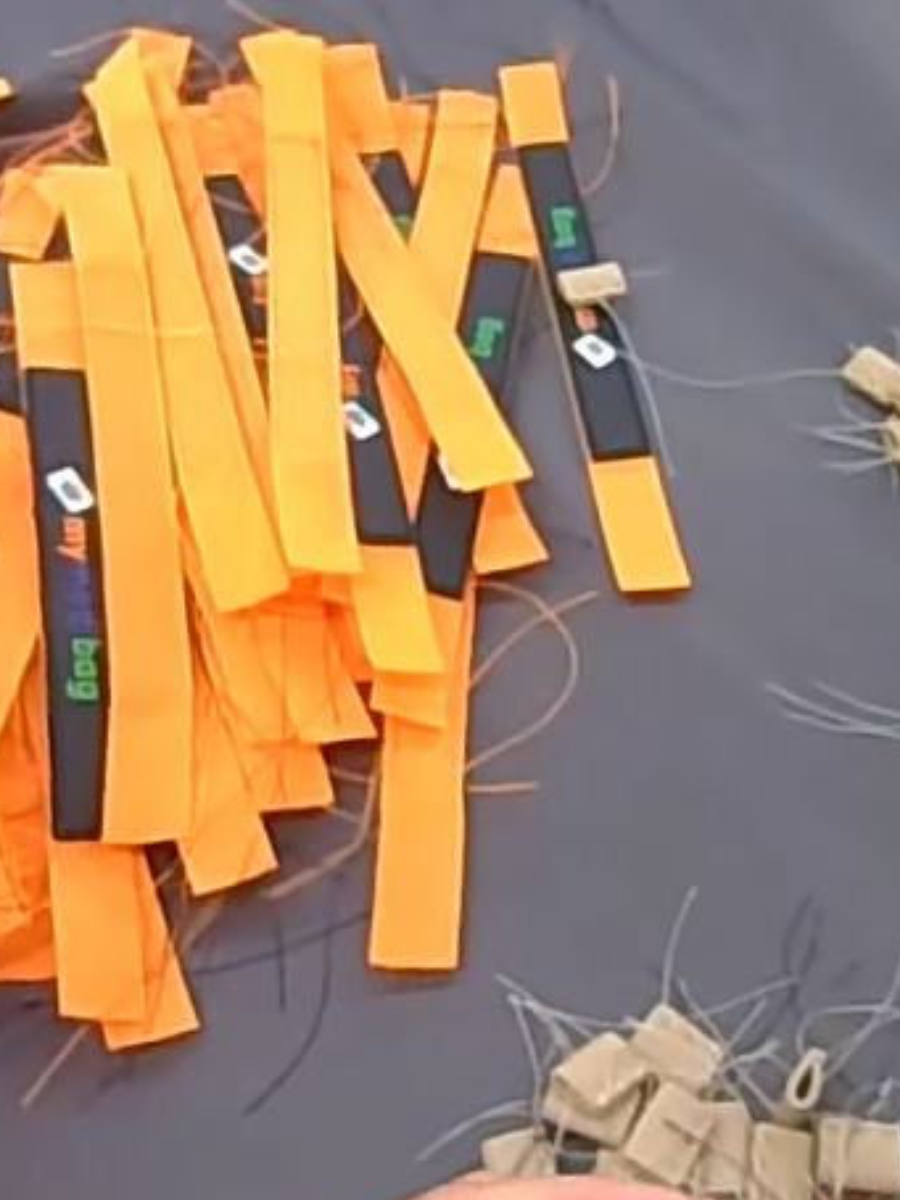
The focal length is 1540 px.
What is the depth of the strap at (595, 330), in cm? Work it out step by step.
Edges: (532, 62), (656, 598)
Real size ≈ 17.5 cm
Size in pixels = √((656 − 532)² + (598 − 62)²) = 550 px
Distance = focal length × real size ÷ size in pixels = 1540 × 17.5 ÷ 550 = 49.0 cm
